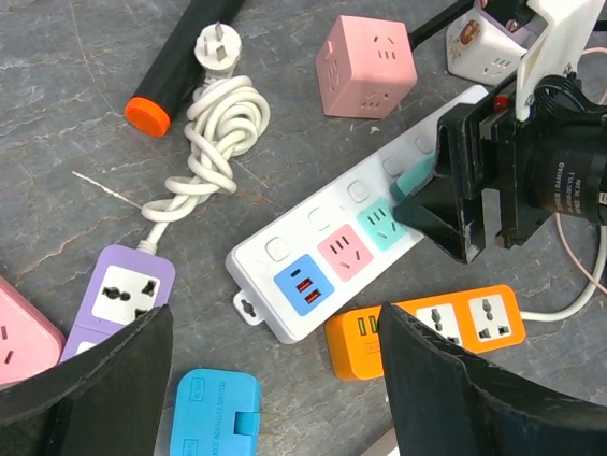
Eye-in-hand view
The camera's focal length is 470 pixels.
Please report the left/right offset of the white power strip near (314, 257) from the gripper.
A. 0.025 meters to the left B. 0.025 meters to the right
B.
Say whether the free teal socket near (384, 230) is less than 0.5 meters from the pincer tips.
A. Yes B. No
A.
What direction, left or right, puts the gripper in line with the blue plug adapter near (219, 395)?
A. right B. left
B.
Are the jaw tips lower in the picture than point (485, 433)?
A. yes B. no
B.
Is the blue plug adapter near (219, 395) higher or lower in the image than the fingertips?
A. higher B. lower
B.
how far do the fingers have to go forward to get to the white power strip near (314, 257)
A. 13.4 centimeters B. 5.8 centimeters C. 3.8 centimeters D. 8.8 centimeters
A.
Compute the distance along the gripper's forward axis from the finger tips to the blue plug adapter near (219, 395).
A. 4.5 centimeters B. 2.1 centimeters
A.
